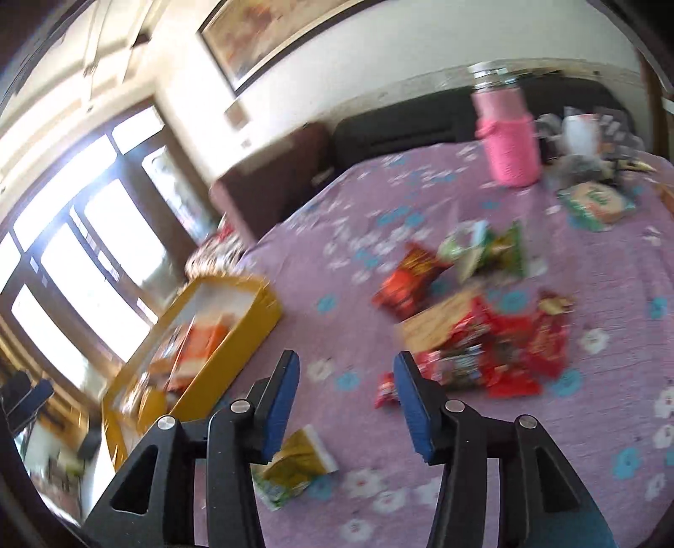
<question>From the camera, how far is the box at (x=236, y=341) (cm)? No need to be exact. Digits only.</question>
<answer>26</answer>
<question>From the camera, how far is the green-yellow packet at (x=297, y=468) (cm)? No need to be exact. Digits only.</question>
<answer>16</answer>
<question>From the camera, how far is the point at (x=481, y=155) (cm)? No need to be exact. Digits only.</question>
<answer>42</answer>
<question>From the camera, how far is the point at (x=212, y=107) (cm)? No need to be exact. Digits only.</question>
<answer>199</answer>
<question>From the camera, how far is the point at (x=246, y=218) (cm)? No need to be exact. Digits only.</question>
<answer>134</answer>
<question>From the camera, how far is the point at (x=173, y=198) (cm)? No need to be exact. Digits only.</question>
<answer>260</answer>
